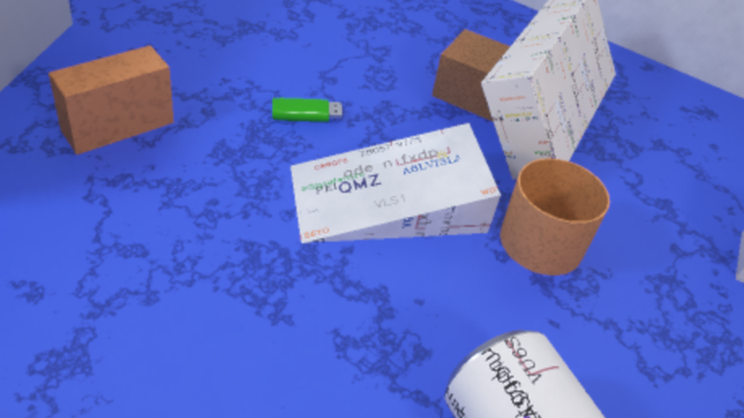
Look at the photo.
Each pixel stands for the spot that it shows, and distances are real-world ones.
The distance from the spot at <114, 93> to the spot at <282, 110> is 4.2 inches.
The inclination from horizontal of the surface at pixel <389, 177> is 16 deg.
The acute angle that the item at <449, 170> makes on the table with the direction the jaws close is 11 deg.
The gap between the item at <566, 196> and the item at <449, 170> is 0.3 inches.
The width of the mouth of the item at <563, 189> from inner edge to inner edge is 1.9 inches.
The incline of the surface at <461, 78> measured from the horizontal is 90 deg.
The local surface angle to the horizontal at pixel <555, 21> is 31 deg.
